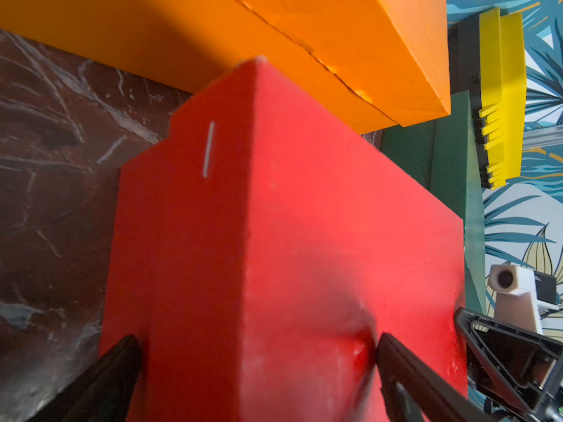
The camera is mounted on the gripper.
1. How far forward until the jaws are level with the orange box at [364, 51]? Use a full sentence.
Along where the gripper points, the separation between its tips and the orange box is 8.7 cm.
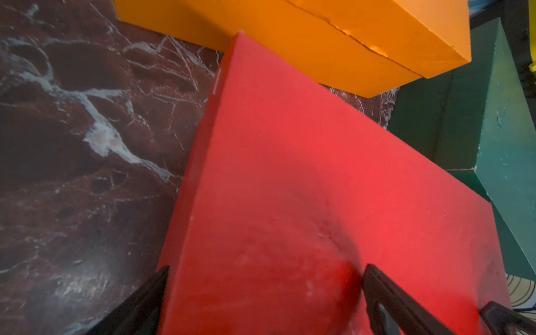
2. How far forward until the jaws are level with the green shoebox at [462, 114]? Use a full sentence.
Along where the gripper points, the separation between its tips and the green shoebox at [462, 114] is 18.0 cm.
